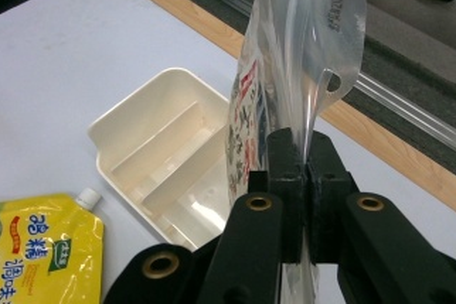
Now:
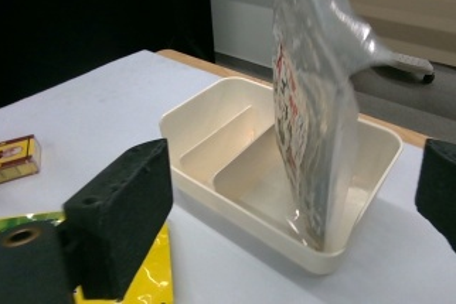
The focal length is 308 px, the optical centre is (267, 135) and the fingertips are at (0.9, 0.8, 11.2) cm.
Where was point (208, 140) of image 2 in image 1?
[144, 149]
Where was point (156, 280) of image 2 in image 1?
[80, 293]
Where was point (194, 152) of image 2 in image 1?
[127, 163]
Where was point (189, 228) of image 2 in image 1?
[123, 224]
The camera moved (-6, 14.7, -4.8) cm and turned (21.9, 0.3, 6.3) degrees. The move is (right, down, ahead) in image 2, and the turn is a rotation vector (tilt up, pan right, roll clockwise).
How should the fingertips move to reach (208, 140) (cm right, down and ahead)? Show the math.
Match in image 1: (144, 149)
Lens distortion: small
Corrected for the turn = (144, 149) rotated by (-21.9, -0.3, -6.3) degrees = (138, 291)
Shift in y = 291 − 140 = 151 px
Pixels from centre = 291 − 135 = 156 px
Depth = (focal length × move down − pixels from centre × move ahead) / shift = (308 × 14.7 − 156 × (-4.8)) / 151 = (4527.6 − (-748.8)) / 151 = 5276.4 / 151 = 34.9 cm
Right of the camera = (x − centre x) × depth / focal length = (208 − 267) × 34.9 / 308 = -6.7 cm
Down from the camera = (y − centre y) × depth / focal length = (140 − 135) × 34.9 / 308 = 0.6 cm
From the fingertips = (right, down, depth) − fingertips = (-6.7, 0.6, 34.9) − (0.9, 0.8, 11.2) = (-7.6, -0.2, 23.7) cm
Would closing now pinch that exact spot? no
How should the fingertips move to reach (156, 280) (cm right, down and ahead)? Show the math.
Match in image 1: (80, 293)
Lens distortion: small
Corrected for the turn = (80, 293) rotated by (-21.9, -0.3, -6.3) degrees = (40, 523)
Shift in y = 523 − 280 = 243 px
Pixels from centre = 523 − 135 = 388 px
Depth = (focal length × move down − pixels from centre × move ahead) / shift = (308 × 14.7 − 388 × (-4.8)) / 243 = (4527.6 − (-1862.4)) / 243 = 6390 / 243 = 26.3 cm
Right of the camera ≈ -9.6 cm
Down from the camera ≈ 12.5 cm
From the fingertips = (right, down, depth) − fingertips = (-9.6, 12.5, 26.3) − (0.9, 0.8, 11.2) = (-10.5, 11.7, 15.1) cm
Would closing now pinch that exact spot? no
